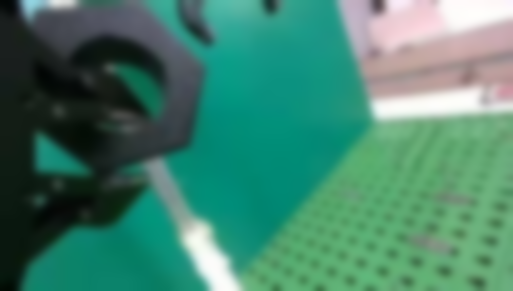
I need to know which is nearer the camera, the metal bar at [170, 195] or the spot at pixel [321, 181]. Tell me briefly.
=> I'd say the metal bar at [170, 195].
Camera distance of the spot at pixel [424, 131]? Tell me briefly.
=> Roughly 90.4 cm from the viewpoint.
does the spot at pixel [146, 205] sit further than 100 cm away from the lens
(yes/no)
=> no
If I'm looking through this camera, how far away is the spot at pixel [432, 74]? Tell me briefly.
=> 151.7 cm from the camera.
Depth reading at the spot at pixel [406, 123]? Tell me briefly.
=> I'd say 101.2 cm.
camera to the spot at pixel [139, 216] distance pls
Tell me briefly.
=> Approximately 57.7 cm.
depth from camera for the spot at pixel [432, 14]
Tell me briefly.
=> About 188.3 cm.
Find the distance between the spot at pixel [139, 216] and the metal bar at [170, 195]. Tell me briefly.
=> Around 33.1 cm, point to point.
